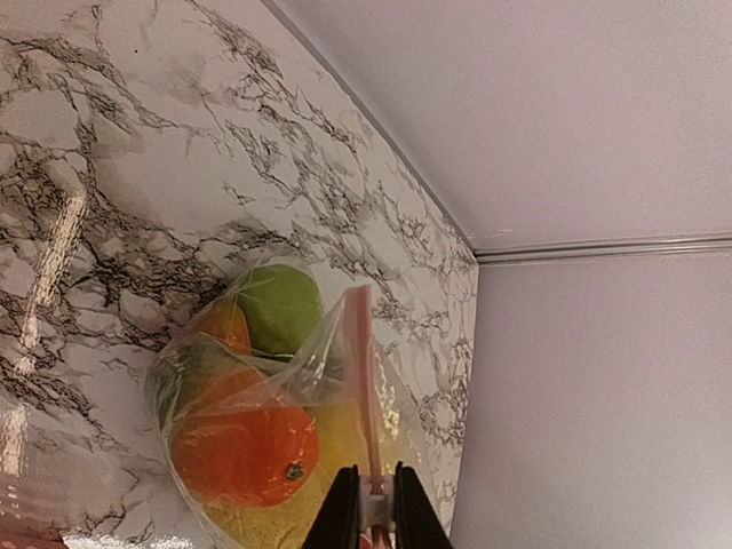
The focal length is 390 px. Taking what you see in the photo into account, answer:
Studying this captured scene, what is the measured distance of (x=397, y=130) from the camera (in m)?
0.56

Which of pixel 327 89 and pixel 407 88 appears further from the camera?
pixel 407 88

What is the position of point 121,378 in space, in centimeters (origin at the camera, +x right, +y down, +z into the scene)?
(-16.4, 6.2, 21.1)

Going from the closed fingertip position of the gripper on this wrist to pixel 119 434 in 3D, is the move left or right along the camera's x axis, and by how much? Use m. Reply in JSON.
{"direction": "left", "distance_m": 0.168}

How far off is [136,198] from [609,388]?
0.86 meters

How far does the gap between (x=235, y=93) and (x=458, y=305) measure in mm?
583

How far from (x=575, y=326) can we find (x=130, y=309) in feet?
2.72

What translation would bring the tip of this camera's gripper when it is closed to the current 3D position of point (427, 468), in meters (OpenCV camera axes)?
(0.092, 0.264, 0.511)

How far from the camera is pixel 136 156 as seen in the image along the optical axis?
0.739 ft

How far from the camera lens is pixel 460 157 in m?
0.60

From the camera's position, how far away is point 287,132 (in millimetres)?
360

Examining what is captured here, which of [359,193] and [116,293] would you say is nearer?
[116,293]

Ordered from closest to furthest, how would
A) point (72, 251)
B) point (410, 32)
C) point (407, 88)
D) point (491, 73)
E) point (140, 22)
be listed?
point (72, 251), point (140, 22), point (410, 32), point (491, 73), point (407, 88)

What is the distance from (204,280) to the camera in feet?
0.90

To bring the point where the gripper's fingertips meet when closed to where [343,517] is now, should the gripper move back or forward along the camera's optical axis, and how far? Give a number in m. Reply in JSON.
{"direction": "back", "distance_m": 0.025}

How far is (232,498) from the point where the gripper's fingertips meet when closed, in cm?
7.5

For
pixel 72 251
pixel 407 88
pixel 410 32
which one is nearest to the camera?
pixel 72 251

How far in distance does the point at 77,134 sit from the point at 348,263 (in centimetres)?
31.2

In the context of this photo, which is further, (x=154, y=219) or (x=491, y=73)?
(x=491, y=73)

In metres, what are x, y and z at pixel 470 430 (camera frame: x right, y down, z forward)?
(0.220, 0.332, 0.806)

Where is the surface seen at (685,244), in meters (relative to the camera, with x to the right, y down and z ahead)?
(0.715, -0.088, 0.681)

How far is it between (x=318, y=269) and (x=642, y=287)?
0.74 meters

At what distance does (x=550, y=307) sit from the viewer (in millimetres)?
821

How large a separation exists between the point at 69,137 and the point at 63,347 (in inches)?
5.13

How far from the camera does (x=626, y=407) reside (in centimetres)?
65.7

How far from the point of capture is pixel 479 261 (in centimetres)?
93.1

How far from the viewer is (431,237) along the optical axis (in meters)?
0.66
